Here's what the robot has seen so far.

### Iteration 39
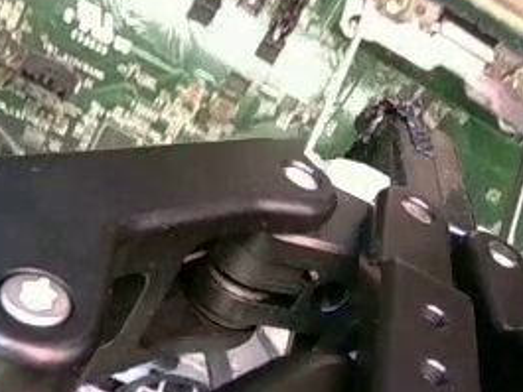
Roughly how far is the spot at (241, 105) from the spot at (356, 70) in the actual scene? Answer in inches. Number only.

1.5

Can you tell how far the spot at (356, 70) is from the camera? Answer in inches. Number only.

9.2

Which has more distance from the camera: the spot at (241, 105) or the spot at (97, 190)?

spot at (241, 105)


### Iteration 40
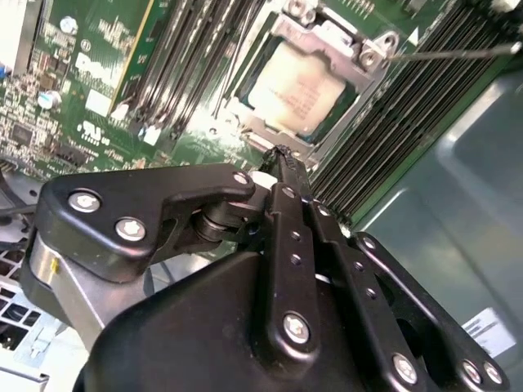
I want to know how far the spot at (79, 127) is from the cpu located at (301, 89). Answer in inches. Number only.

5.4

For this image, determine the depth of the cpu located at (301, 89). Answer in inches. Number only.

7.0

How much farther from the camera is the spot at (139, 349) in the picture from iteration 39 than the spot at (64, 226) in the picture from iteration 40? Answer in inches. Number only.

1.6

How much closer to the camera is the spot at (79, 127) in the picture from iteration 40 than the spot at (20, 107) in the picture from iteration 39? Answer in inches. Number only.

2.1

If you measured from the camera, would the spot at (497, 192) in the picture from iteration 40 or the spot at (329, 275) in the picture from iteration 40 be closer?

spot at (329, 275) in the picture from iteration 40

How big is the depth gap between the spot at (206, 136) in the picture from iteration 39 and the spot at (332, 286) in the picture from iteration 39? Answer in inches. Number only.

5.3

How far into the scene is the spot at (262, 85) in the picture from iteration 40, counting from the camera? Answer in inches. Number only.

7.0

